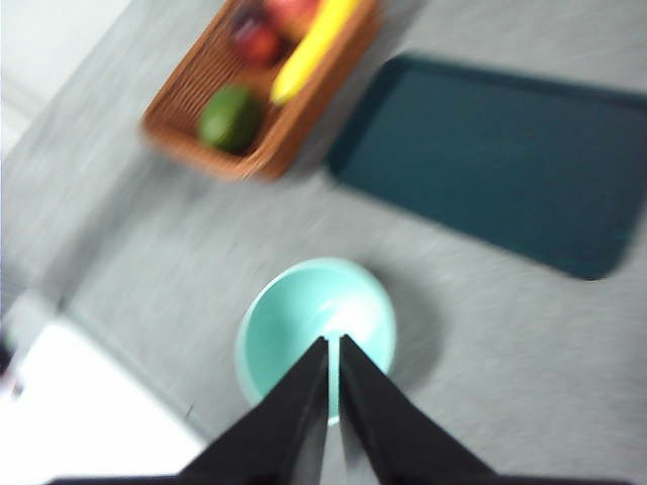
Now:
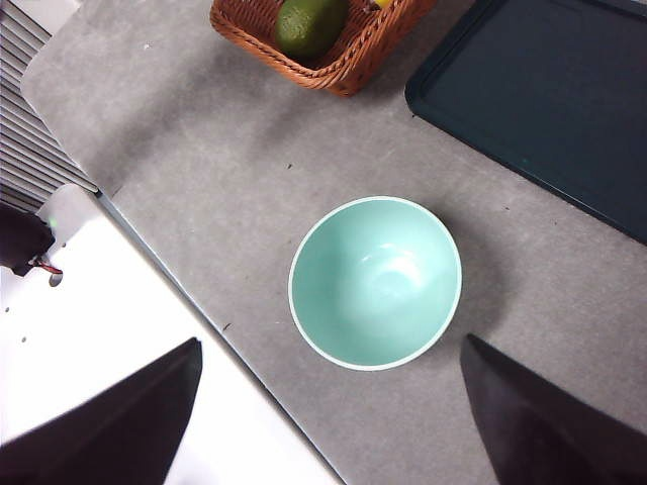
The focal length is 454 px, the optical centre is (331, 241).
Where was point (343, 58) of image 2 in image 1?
[260, 150]
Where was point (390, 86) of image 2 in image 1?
[312, 163]
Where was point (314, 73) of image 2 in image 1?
[238, 165]
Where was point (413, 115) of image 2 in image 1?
[335, 186]
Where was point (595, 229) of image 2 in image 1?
[505, 260]
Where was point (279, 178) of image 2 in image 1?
[224, 260]
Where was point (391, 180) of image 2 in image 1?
[325, 245]
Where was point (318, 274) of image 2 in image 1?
[268, 344]
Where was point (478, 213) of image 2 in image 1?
[405, 262]
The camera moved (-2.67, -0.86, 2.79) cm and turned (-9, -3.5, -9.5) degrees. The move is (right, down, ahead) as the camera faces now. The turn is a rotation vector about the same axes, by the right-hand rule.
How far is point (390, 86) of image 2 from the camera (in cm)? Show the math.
Same point in image 1: (312, 163)
Lens distortion: small
With the camera's turn undone = (312, 163) rotated by (9, 3.5, 9.5) degrees = (359, 87)
Disparity in x = 359 − 390 = -31 px
Pixels from centre = 359 − 331 = 28 px
Depth = (focal length × move right − pixels from centre × move ahead) ÷ disparity = (454 × (-2.67) − 28 × 2.79) ÷ (-31) = (-1212.18 − 78.12) ÷ (-31) = -1290.3 ÷ (-31) = 41.6 cm
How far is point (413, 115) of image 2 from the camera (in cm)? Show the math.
Same point in image 1: (335, 186)
Lens distortion: small
With the camera's turn undone = (335, 186) rotated by (9, 3.5, 9.5) degrees = (379, 115)
Disparity in x = 379 − 413 = -34 px
Pixels from centre = 379 − 331 = 48 px
Depth = (focal length × move right − pixels from centre × move ahead) ÷ disparity = (454 × (-2.67) − 48 × 2.79) ÷ (-34) = (-1212.18 − 133.92) ÷ (-34) = -1346.1 ÷ (-34) = 39.6 cm
